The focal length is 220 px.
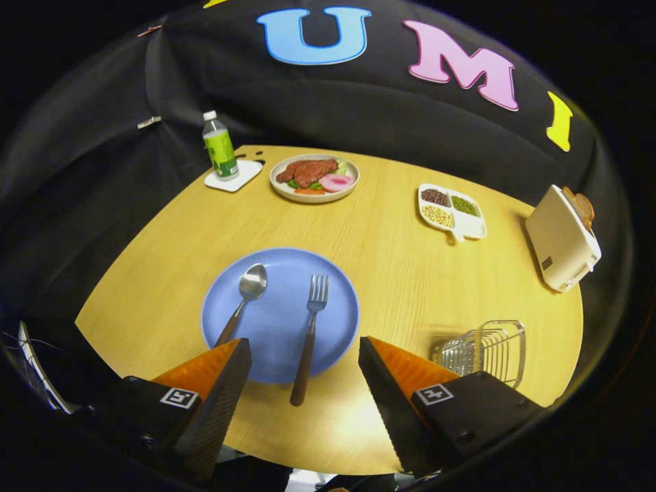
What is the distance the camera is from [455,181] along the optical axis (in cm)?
50.2

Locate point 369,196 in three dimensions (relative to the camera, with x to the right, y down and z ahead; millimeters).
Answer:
(78, -106, 406)

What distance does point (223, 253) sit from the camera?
0.289 metres

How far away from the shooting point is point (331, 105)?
49.4cm

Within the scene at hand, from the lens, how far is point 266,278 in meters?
0.251

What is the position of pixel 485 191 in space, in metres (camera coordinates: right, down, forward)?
(0.435, -0.174, 0.487)

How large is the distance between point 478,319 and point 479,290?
53 millimetres

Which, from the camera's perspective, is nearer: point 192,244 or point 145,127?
point 192,244

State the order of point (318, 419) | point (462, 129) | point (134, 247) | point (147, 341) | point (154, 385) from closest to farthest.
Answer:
point (154, 385) < point (318, 419) < point (147, 341) < point (134, 247) < point (462, 129)

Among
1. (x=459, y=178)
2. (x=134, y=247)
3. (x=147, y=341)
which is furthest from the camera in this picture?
(x=459, y=178)

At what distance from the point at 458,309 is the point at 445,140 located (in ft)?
1.687

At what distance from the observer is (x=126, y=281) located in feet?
0.766

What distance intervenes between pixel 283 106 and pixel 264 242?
506mm

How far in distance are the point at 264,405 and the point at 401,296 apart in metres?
0.207

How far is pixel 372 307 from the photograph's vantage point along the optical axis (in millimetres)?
242

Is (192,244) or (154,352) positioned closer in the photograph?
(154,352)

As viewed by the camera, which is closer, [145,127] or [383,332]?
[383,332]

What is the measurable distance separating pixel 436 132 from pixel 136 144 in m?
0.930

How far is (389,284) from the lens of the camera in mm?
266

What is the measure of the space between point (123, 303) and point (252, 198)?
0.305 meters

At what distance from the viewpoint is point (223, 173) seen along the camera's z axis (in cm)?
43.1

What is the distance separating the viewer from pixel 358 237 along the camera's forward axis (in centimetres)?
32.3

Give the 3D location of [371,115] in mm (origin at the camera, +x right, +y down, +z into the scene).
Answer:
(124, -399, 494)
